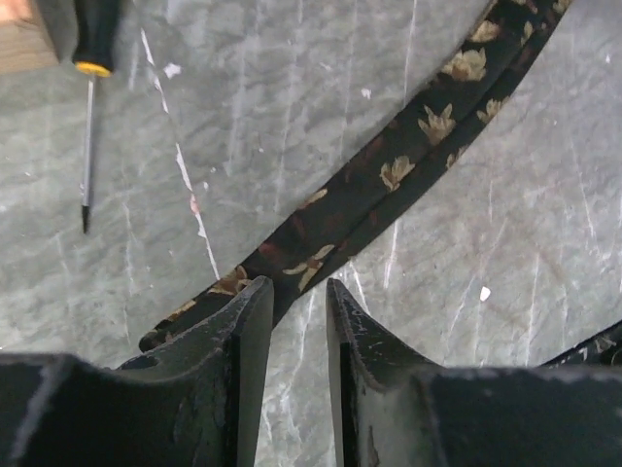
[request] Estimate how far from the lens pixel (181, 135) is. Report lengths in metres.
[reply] around 0.218 metres
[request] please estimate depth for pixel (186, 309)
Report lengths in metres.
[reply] around 0.219 metres
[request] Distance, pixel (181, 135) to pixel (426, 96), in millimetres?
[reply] around 148 millimetres
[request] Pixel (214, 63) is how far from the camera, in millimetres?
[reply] around 223 millimetres
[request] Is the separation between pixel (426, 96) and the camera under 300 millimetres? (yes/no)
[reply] yes
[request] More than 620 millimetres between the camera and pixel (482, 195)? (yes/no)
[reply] no
